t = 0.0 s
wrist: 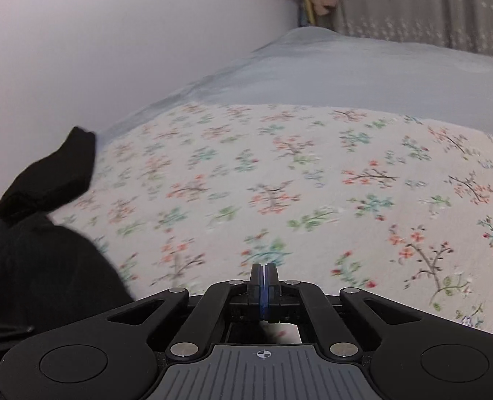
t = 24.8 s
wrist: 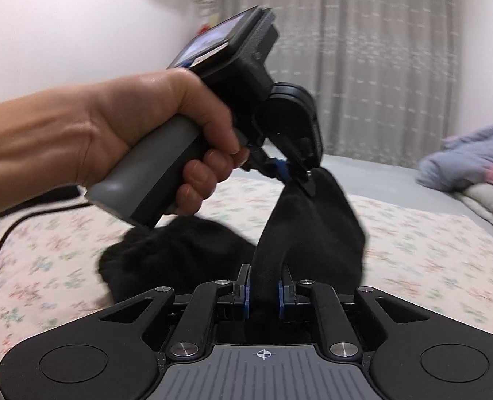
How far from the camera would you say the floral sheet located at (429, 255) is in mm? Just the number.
396
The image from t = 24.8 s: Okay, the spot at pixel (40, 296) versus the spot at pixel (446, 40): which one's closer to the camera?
spot at pixel (40, 296)
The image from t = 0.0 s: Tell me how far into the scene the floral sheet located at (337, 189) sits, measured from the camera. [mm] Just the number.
258
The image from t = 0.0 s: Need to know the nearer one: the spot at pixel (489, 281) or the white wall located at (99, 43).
spot at pixel (489, 281)
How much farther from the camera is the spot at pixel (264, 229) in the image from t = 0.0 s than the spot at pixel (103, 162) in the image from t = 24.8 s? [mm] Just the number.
110
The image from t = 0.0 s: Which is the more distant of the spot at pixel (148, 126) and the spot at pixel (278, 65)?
spot at pixel (278, 65)
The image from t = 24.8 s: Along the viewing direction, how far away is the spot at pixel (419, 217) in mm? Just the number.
575
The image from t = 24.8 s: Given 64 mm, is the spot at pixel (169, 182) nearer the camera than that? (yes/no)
No.
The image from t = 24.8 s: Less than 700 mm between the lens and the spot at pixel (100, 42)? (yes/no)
No.
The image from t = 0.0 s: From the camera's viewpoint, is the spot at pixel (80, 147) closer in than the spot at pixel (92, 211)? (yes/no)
No.
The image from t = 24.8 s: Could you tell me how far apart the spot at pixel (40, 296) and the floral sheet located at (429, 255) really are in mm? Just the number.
582
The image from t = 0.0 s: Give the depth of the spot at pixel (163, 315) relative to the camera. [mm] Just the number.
73
